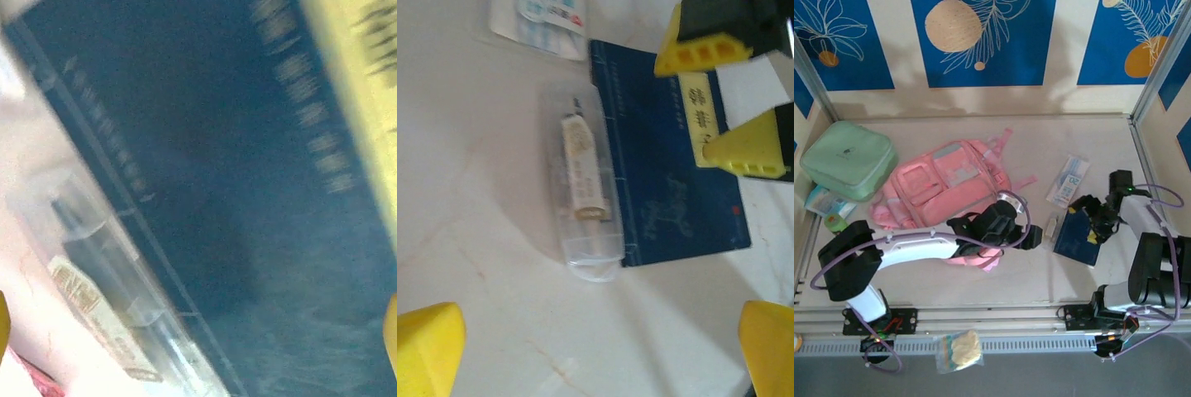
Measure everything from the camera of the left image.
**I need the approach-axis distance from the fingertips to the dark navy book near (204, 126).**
The dark navy book near (204, 126): 1.2 inches.

